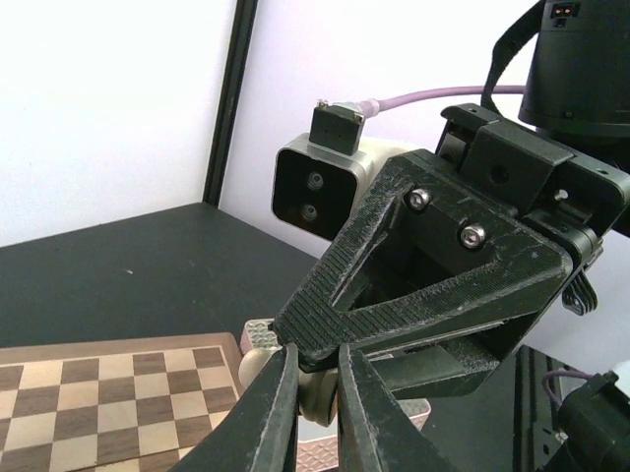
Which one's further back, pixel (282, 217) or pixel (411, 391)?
Pixel (282, 217).
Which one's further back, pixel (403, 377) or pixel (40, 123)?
Pixel (40, 123).
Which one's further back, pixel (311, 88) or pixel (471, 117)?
Pixel (311, 88).
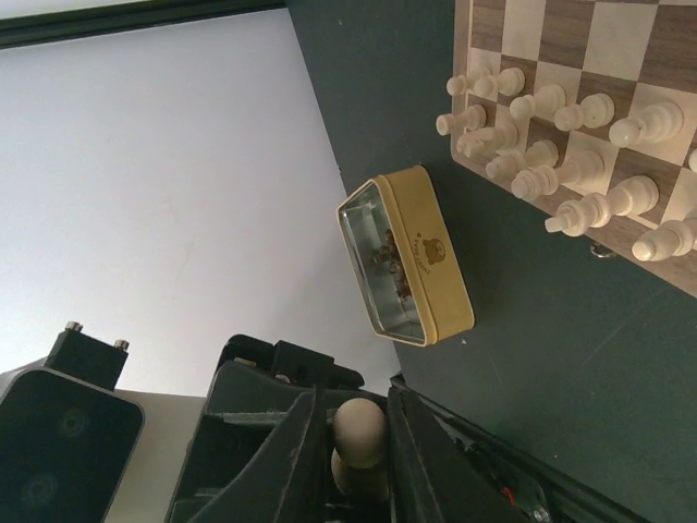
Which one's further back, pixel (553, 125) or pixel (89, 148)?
Pixel (89, 148).
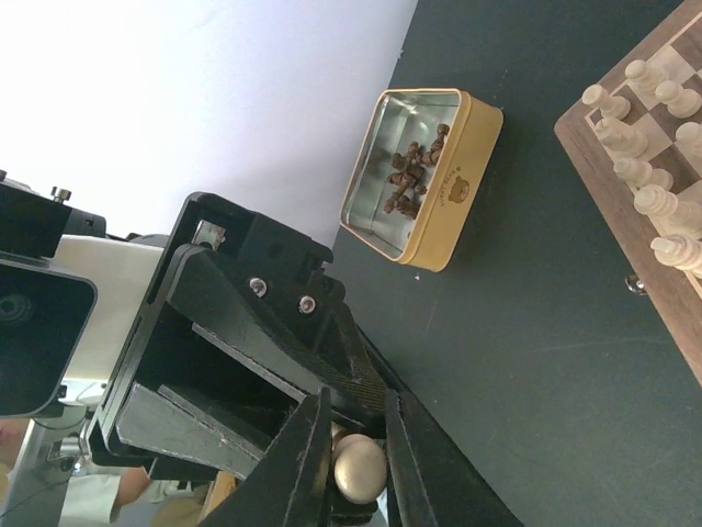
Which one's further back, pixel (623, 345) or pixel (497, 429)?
Pixel (497, 429).
